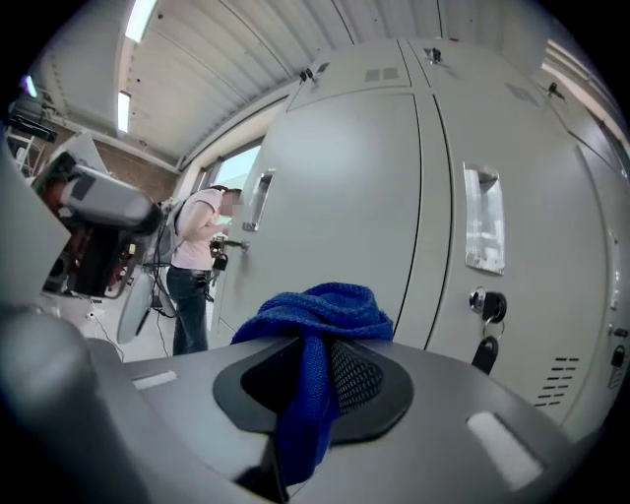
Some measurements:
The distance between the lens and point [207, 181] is 236 centimeters.
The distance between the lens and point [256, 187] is 24 centimeters.
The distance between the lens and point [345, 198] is 16 centimeters.
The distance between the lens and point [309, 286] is 16 centimeters.
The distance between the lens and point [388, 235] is 13 centimeters.
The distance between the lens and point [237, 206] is 26 centimeters.
